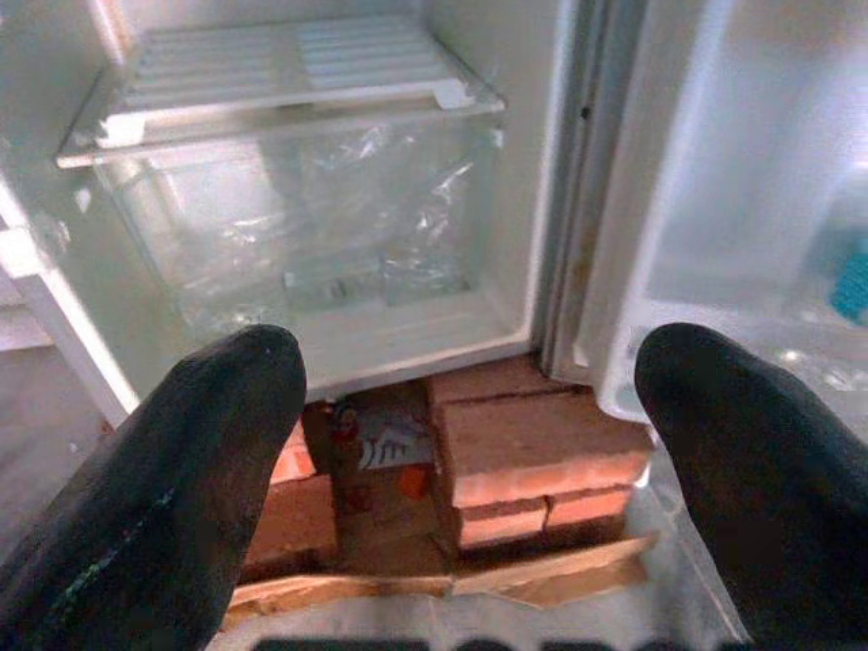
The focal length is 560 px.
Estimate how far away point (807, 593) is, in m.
0.063
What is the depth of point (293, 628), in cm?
61.9
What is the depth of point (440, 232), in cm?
59.0
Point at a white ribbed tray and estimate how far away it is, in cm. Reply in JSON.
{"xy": [381, 57], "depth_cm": 50.4}
